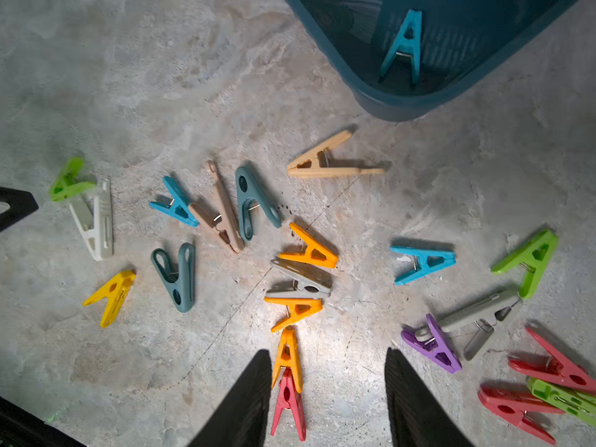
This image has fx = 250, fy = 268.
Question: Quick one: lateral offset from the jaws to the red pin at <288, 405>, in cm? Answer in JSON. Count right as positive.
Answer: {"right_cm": -3}

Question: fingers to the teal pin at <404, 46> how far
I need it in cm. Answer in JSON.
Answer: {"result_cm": 21}

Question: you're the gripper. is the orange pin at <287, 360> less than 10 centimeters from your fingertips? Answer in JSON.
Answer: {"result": false}

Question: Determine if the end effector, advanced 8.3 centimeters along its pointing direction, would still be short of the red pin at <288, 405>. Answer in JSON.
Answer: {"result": false}

